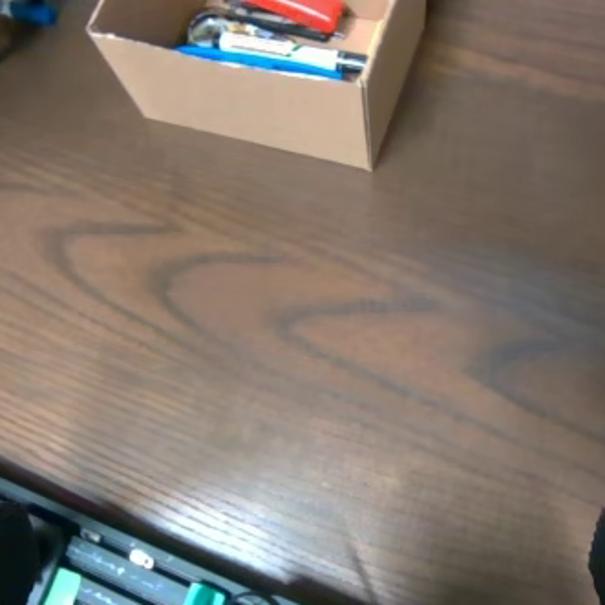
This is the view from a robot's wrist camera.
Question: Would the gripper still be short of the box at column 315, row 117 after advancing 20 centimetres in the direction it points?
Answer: yes

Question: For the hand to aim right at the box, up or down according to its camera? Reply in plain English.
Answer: In the picture, up.

